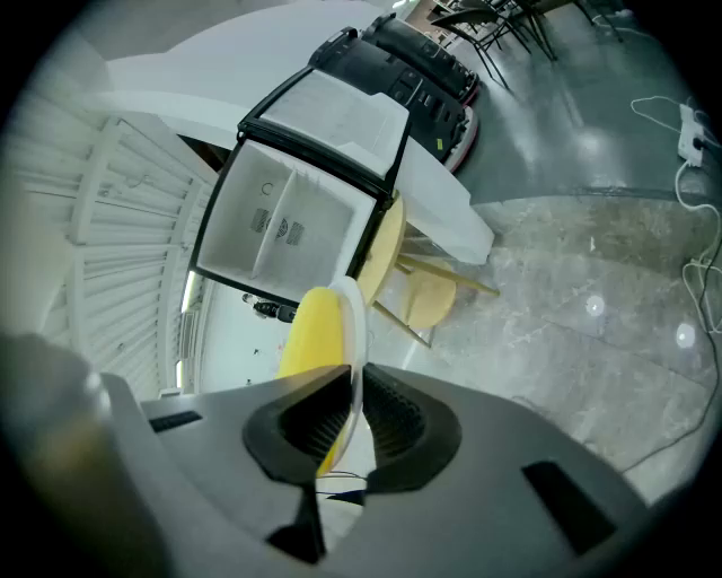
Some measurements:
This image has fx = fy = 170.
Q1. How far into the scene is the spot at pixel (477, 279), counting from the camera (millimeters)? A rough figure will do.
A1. 865 millimetres

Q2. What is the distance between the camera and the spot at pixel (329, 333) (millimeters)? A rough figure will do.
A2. 131 millimetres

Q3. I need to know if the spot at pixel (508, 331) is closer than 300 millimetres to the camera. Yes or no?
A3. no

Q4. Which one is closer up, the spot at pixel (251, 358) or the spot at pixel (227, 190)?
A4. the spot at pixel (227, 190)

